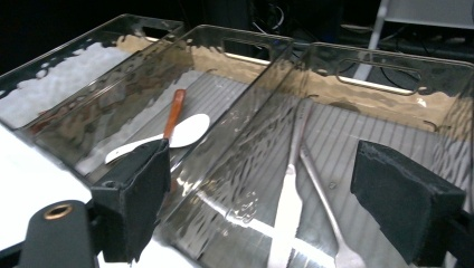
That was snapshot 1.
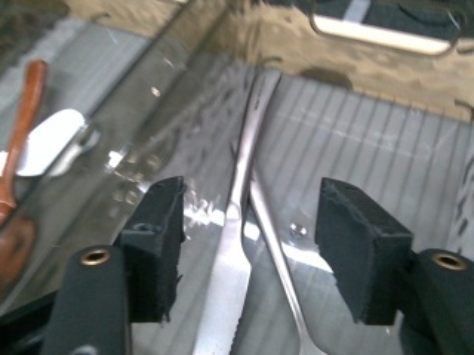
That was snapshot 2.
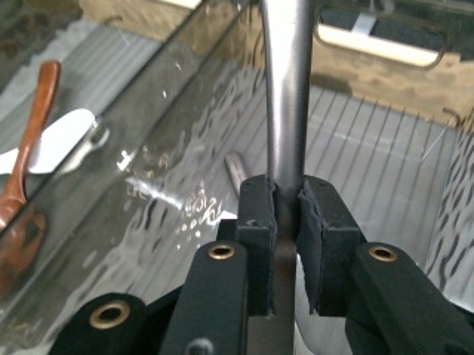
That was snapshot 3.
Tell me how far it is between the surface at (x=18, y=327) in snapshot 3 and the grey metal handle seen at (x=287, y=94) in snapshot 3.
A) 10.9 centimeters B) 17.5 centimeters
B
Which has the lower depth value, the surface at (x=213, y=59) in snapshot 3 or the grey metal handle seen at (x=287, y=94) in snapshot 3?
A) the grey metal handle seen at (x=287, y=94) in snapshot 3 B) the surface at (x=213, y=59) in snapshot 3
A
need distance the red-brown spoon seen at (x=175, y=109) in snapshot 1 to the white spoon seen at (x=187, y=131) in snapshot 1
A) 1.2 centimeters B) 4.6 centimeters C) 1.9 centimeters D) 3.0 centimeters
B
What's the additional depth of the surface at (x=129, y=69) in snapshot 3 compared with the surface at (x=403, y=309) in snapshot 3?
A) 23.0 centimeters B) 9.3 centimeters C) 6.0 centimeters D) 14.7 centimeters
A
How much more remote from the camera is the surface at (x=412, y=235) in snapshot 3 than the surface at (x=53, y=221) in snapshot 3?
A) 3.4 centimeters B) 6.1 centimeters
A
